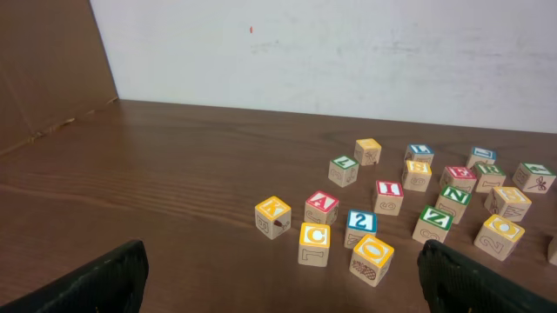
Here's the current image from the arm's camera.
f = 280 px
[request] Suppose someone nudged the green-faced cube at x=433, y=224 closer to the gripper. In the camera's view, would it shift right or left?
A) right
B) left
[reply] B)
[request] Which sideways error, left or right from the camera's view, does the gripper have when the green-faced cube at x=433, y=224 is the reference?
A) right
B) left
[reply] B)
